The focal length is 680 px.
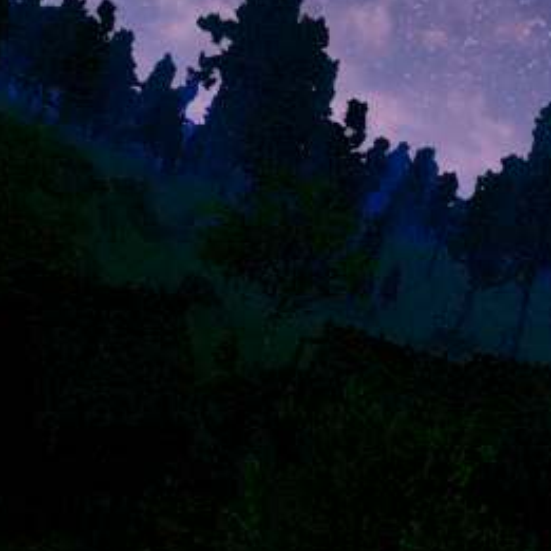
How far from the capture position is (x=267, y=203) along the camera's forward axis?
48292 millimetres

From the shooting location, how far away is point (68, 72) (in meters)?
75.4

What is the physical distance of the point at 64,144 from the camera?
239ft

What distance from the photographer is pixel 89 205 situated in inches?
2907

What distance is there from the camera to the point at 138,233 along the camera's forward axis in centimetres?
8227

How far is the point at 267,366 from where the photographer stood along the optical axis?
60.4 m
